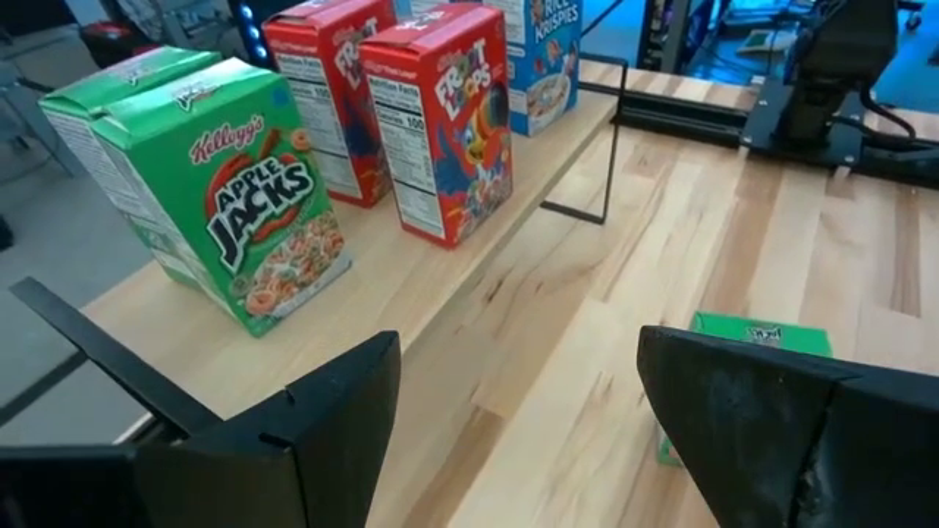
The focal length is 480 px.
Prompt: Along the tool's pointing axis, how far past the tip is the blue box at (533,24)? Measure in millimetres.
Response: About 269 millimetres along the axis.

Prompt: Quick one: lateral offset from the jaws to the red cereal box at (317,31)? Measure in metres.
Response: Roughly 0.096 metres to the left for the red cereal box at (317,31).

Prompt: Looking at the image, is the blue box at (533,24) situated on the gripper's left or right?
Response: Should be right.

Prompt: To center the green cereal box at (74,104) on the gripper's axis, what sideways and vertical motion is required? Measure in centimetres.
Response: The alignment correction needed for the green cereal box at (74,104) in the gripper's own frame is 19.3 centimetres to the left and 5.2 centimetres up.

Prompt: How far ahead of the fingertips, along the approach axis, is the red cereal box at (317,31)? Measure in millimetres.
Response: 188 millimetres from the fingertips.

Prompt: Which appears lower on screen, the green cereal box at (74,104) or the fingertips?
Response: The fingertips are lower in the shot.

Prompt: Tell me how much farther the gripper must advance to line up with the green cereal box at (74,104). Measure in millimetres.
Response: I'd say 130 millimetres.

